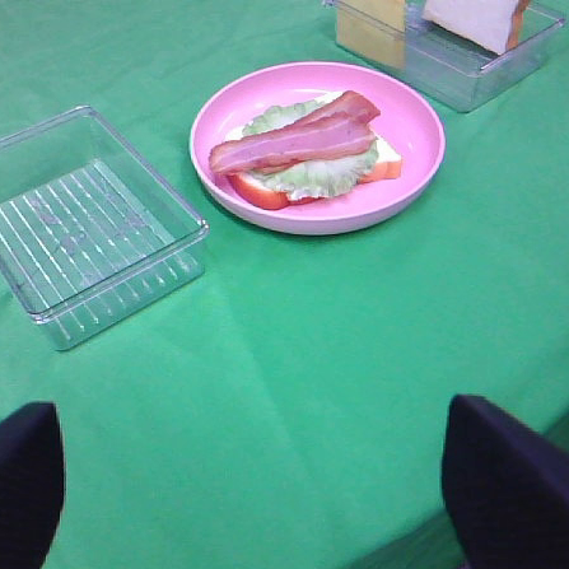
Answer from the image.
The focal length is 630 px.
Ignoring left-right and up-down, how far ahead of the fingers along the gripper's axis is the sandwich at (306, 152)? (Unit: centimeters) 40.7 cm
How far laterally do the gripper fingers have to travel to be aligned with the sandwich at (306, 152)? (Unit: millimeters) Right by 50 mm
